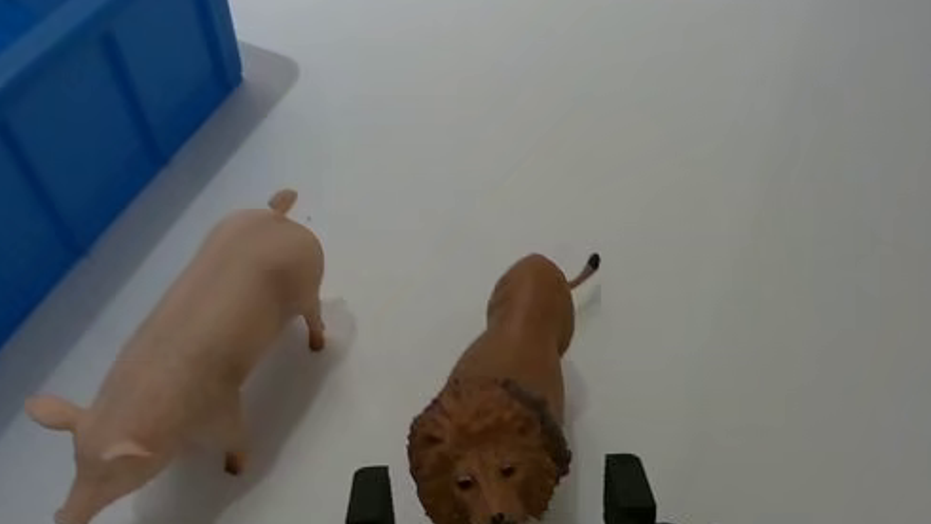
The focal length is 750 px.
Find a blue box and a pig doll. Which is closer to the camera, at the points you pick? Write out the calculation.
Blue box: pixel (55, 48), depth ≈ 20.3 cm
Pig doll: pixel (165, 399), depth ≈ 16.7 cm
Comparison: 16.7 < 20.3
Closer: pig doll
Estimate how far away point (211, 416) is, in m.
0.180
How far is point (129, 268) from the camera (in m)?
0.244
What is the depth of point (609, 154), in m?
0.288
